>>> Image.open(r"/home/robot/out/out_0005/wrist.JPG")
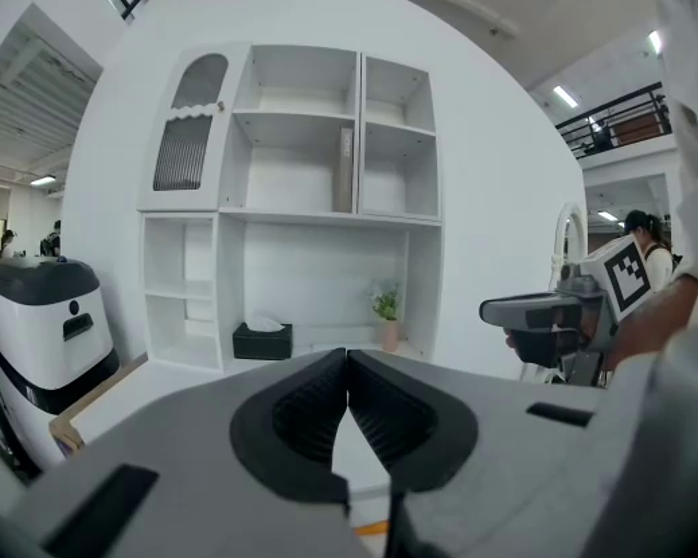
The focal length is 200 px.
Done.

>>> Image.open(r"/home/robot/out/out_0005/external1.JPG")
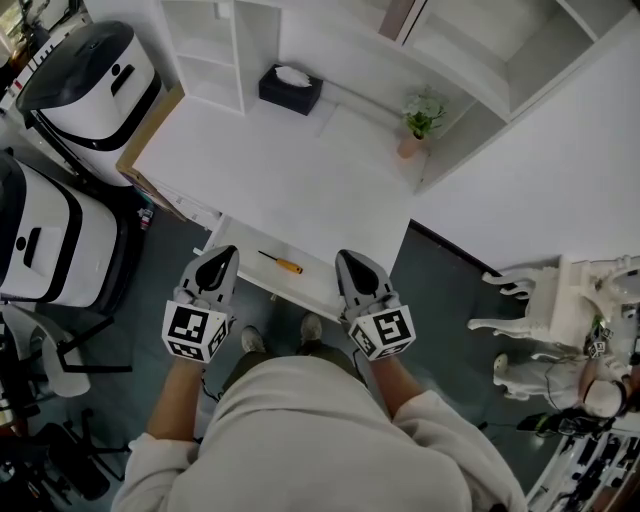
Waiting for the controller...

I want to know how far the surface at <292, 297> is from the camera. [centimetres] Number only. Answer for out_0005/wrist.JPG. 80.6
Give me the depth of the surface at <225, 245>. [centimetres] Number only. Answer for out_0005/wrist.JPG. 55.8
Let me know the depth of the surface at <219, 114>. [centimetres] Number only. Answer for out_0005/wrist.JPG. 41.8
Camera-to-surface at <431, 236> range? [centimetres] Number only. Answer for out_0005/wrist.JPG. 67.6
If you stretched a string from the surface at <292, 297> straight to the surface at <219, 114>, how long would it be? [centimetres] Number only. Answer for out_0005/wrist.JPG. 70.3
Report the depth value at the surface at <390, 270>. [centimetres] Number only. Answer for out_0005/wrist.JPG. 86.2
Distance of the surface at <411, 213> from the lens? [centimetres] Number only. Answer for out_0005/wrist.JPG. 77.3
